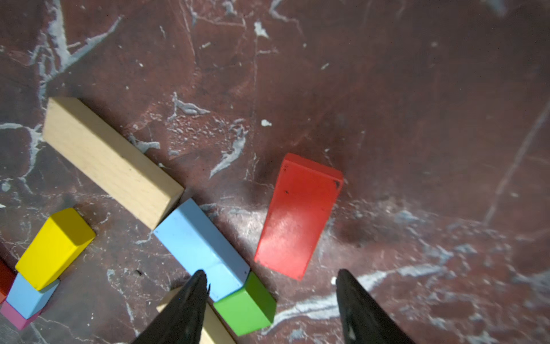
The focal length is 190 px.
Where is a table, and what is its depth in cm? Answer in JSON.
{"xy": [416, 119], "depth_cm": 8.8}
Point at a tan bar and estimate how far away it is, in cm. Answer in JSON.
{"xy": [109, 161], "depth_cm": 11.5}
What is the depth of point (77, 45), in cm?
11.5
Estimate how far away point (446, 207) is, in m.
0.096
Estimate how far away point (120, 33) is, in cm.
10.7
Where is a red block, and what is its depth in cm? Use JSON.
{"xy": [298, 217], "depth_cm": 9.9}
